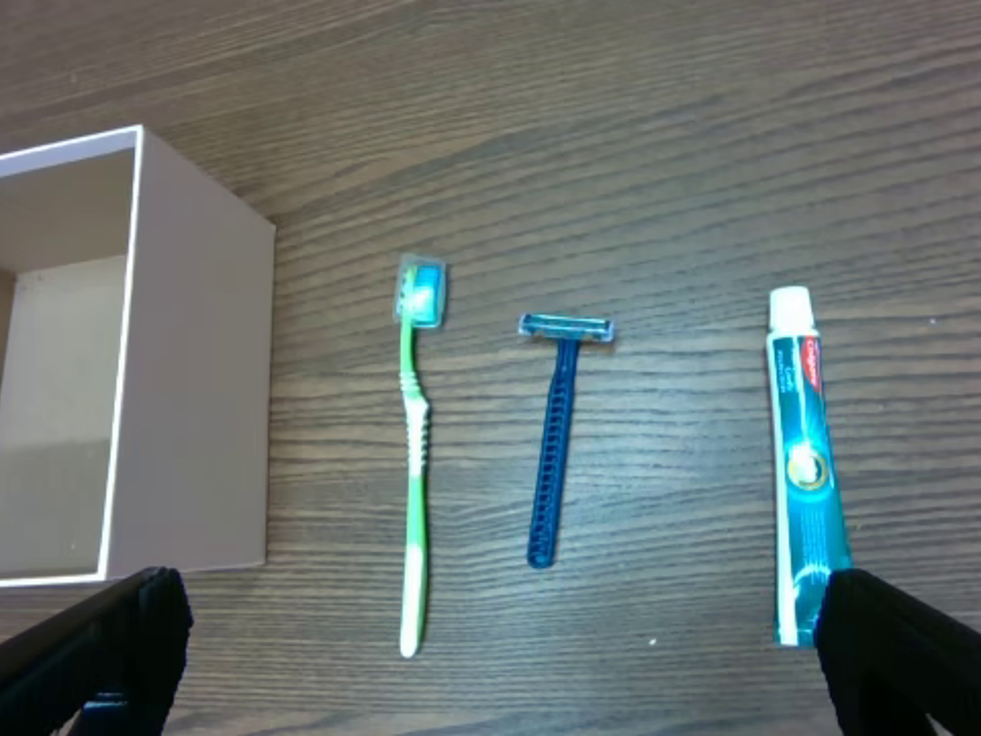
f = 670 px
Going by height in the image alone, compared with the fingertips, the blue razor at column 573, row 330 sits higher.
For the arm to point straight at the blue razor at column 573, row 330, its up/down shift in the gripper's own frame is 4.1 cm down.
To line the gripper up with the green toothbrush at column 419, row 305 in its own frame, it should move 3.8 cm to the left and 3.9 cm down.
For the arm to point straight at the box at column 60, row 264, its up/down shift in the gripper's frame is 4.1 cm down.
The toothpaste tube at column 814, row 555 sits 21.2 cm from the gripper's fingertips.
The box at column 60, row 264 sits 42.2 cm from the gripper's fingertips.
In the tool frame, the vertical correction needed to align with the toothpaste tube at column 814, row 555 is 10.5 cm down.
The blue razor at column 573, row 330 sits 22.0 cm from the gripper's fingertips.
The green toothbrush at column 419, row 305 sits 24.7 cm from the gripper's fingertips.
